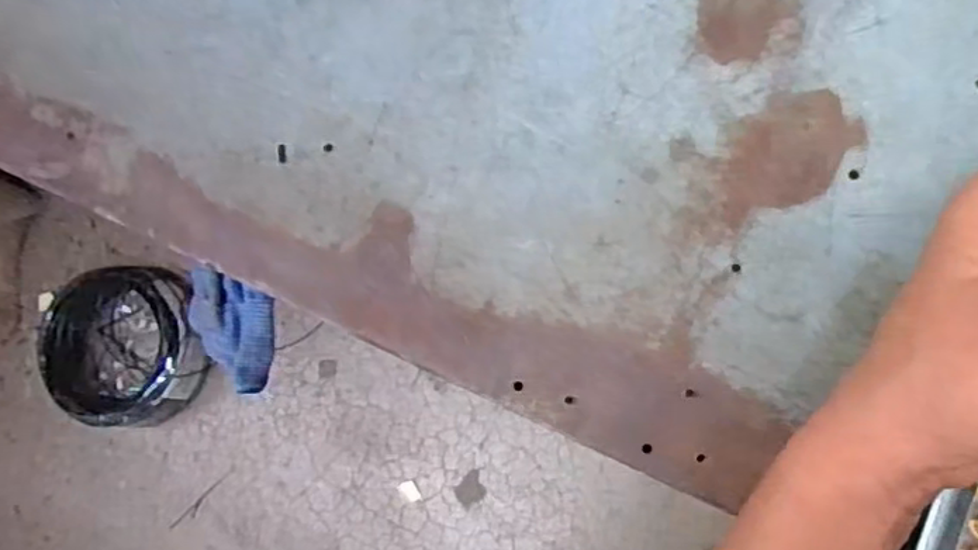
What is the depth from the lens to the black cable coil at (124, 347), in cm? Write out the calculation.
Edges: (36, 360), (210, 360)
Physical size parallel to the image plane ≈ 21.5 cm
Apparent size = 210 - 36 = 174 px
Focal length ≈ 820 px
Depth = focal length × physical size / apparent size = 820 × 21.5 / 174 = 101.3 cm
